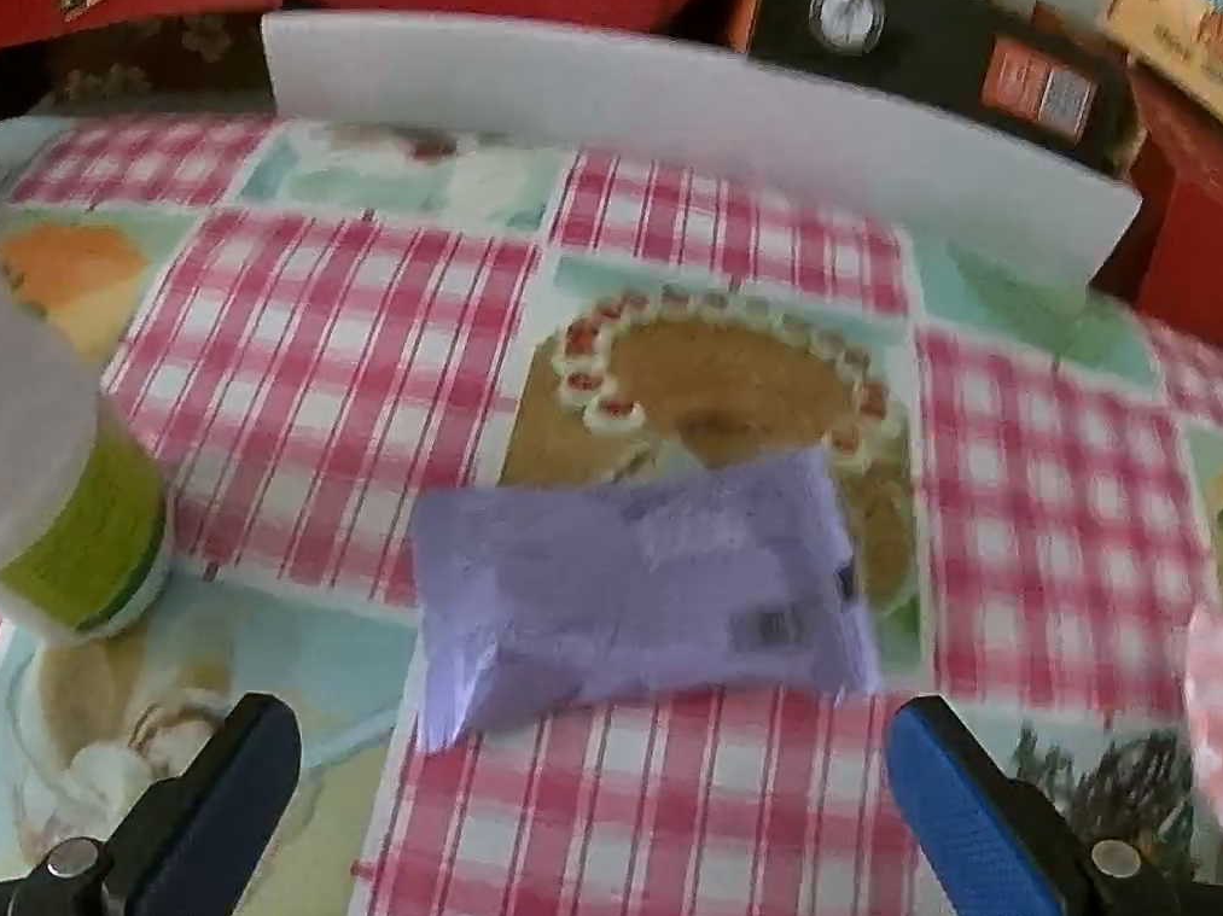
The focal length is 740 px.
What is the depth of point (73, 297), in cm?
20.6
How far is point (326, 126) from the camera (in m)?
0.254
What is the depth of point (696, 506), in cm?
17.5
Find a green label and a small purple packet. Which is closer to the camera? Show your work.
Green label: at (85, 569), depth ≈ 13.1 cm
Small purple packet: at (709, 579), depth ≈ 16.3 cm
Comparison: 13.1 < 16.3
Closer: green label
